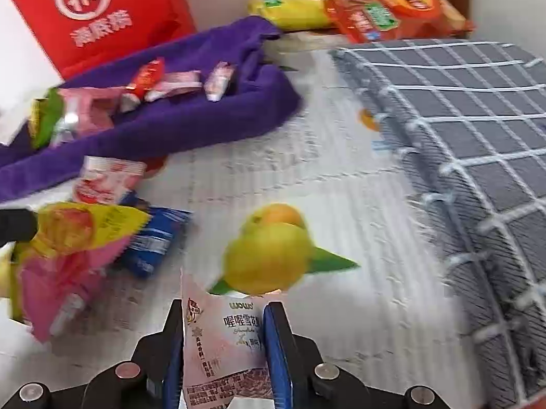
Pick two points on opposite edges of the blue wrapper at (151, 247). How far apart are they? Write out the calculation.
True span ≈ 5.0 cm
Opposite edges: (137, 276), (172, 208)
Apparent span = √((172 - 137)² + (276 - 208)²) = 76 px
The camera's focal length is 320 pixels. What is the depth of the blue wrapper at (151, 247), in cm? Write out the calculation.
Depth = focal length · true span / apparent span = 320 · 5.0 / 76 = 21.1 cm
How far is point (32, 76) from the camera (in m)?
0.535
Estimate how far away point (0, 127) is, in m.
0.519
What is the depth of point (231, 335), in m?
0.104
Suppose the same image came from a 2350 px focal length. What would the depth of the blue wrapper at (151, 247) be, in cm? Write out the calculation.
Depth = focal length · true span / apparent span = 2350 · 5.0 / 76 = 154.6 cm
